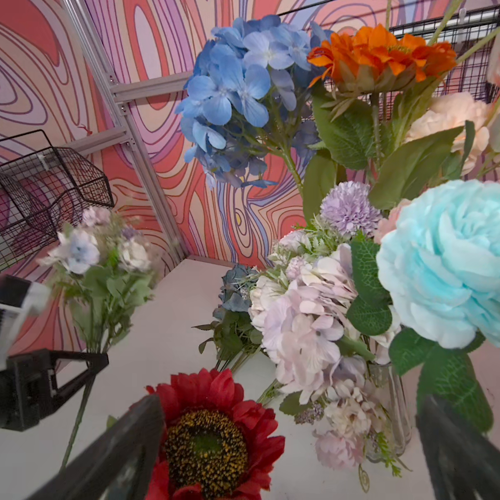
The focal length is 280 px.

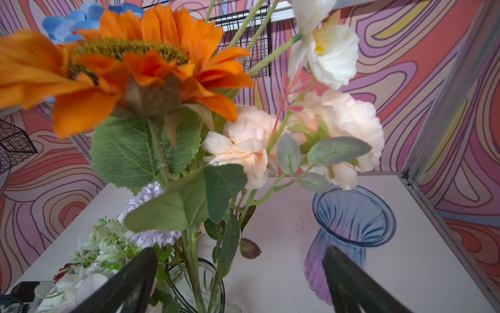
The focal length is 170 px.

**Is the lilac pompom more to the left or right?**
left

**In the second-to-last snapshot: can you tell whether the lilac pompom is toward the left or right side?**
right

